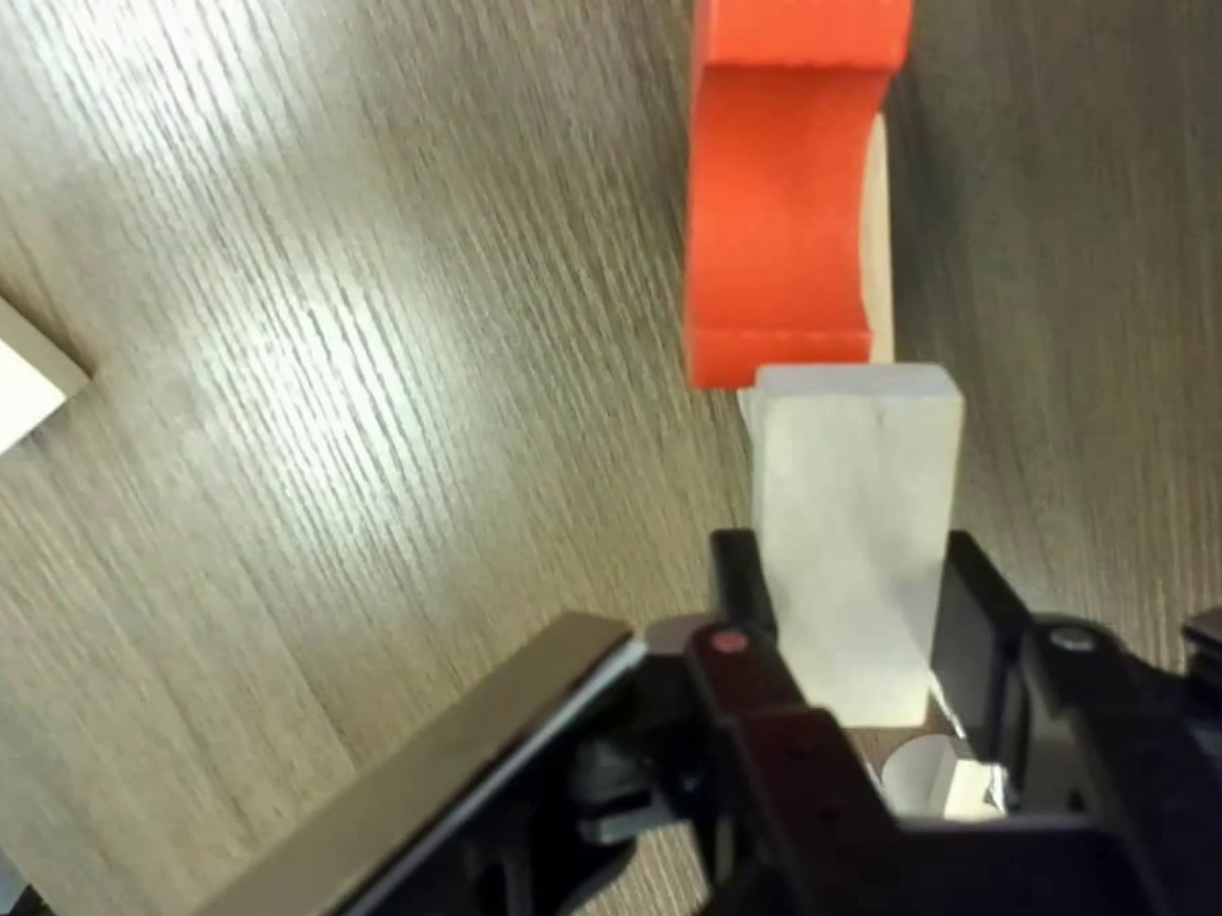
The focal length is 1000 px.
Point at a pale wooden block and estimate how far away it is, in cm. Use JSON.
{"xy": [859, 499], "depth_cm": 15.4}
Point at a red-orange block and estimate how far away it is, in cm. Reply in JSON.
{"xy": [765, 214], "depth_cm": 16.7}
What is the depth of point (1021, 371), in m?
0.27
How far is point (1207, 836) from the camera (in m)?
0.08
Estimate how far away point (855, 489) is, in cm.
15.4
